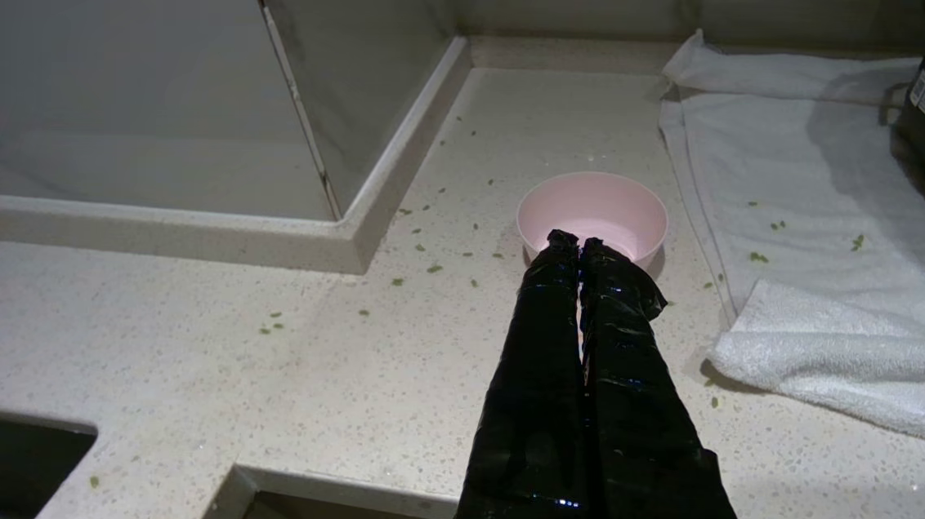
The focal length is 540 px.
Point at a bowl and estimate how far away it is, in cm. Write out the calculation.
Position in the image: (585, 202)
Edge pixels: (518, 210), (667, 225)
Apparent span = √((667 - 518)² + (225 - 210)²) = 150 px
True span ≈ 11.8 cm
Depth = focal length · true span / apparent span = 540 · 11.8 / 150 = 42.5 cm
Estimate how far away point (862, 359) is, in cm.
33.3
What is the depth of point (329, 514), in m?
0.351
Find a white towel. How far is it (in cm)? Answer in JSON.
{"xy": [883, 333], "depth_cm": 35.2}
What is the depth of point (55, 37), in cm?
34.4
